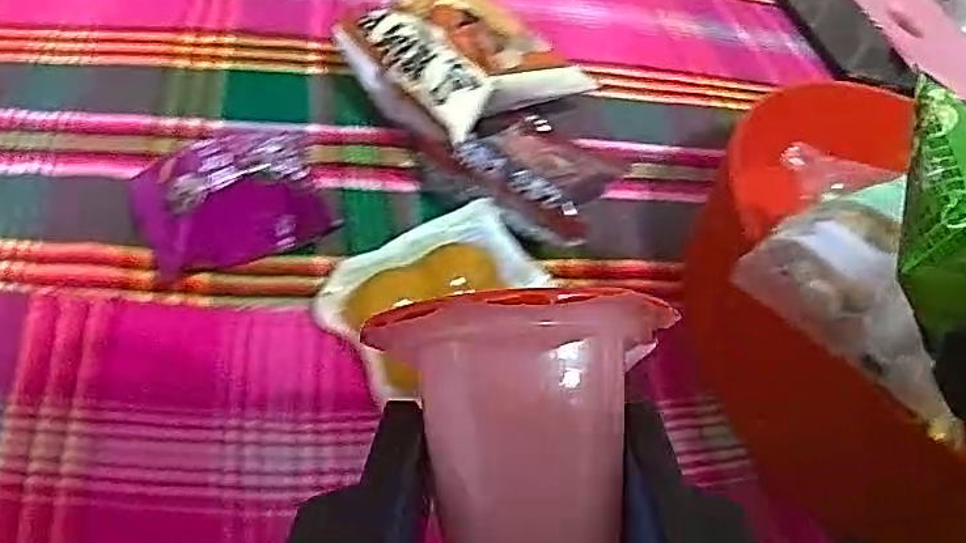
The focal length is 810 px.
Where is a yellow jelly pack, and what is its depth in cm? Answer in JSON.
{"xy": [440, 268], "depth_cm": 25.3}
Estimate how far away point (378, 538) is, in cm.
8.7
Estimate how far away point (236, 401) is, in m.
0.223
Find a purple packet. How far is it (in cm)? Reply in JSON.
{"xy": [231, 210], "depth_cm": 24.4}
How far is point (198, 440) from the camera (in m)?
0.211
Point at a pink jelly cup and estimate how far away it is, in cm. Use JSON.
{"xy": [525, 438], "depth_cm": 10.2}
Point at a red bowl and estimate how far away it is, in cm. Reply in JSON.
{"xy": [793, 393], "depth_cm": 22.7}
